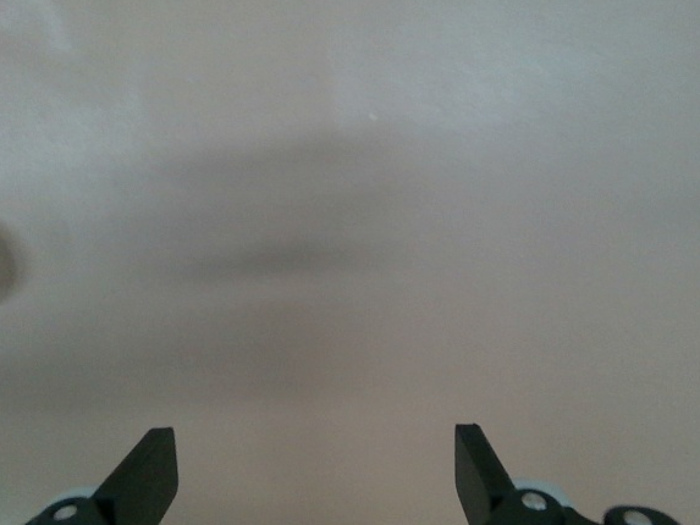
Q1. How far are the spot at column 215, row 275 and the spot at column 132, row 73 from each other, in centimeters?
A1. 23.9 cm

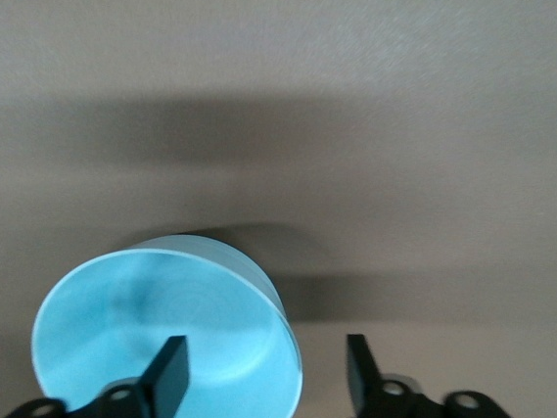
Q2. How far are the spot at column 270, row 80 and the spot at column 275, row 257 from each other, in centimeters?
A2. 8.8 cm

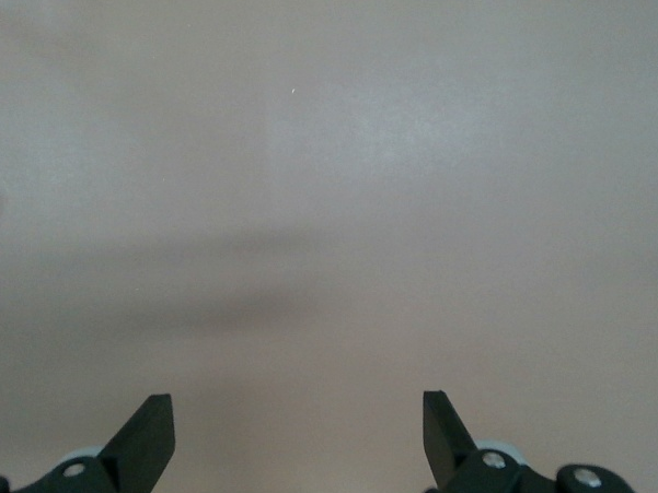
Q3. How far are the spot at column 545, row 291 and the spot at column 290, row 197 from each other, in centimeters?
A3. 39.9 cm

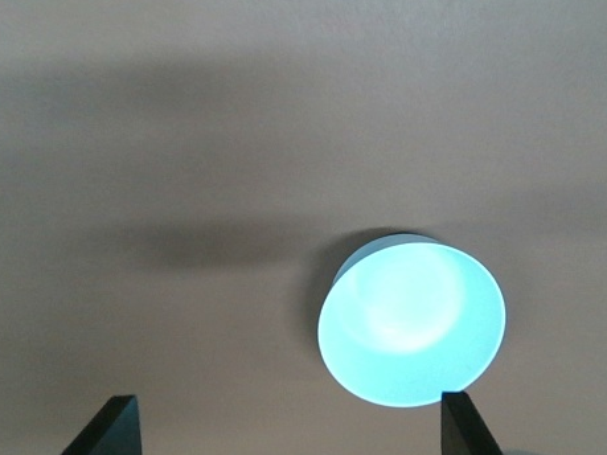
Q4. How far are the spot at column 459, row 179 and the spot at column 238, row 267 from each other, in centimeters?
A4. 15.9 cm

